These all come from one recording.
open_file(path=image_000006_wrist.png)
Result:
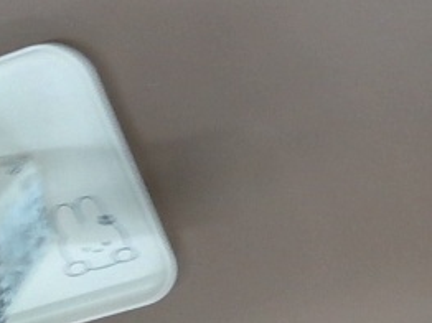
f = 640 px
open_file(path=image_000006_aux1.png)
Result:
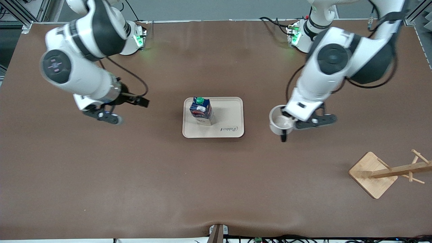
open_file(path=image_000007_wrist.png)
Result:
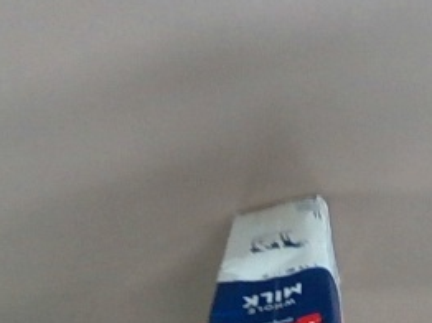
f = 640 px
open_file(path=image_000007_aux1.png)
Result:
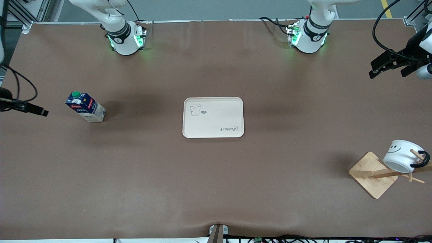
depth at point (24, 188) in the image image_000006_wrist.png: 0.451 meters
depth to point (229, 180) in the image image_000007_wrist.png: 0.501 meters
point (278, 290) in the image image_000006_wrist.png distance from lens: 0.514 meters
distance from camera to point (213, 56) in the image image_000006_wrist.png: 0.441 meters
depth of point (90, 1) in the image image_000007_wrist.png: 0.471 meters
